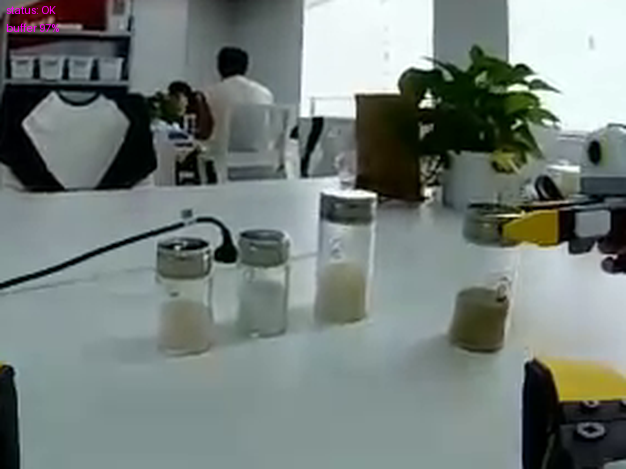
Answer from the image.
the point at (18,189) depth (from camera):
104.4cm.
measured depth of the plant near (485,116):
93.5cm.
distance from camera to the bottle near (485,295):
37.3cm.
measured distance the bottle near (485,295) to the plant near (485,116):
67.7cm.
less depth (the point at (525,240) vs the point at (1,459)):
The point at (1,459).
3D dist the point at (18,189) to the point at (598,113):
262.7cm.
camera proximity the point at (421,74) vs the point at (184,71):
The point at (421,74).
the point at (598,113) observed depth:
212.4cm.
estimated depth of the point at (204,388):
32.1cm.
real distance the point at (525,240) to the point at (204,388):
26.6cm.
